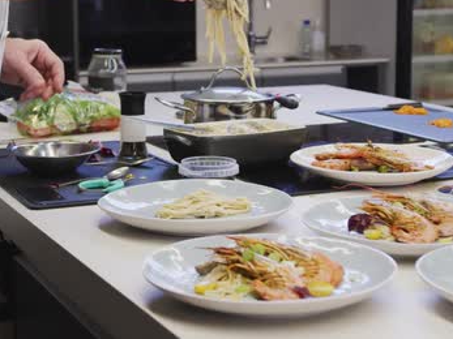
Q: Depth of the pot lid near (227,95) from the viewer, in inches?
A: It's 109.2 in away.
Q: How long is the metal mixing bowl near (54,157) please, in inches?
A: Roughly 5.1 in at its longest.
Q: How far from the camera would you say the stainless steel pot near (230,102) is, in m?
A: Approximately 2.705 m.
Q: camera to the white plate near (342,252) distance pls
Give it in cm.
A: Around 182.2 cm.
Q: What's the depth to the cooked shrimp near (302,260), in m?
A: The cooked shrimp near (302,260) sits about 1.766 m away.
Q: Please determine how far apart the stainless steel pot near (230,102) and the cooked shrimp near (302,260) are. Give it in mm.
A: About 964 mm, straight-line.
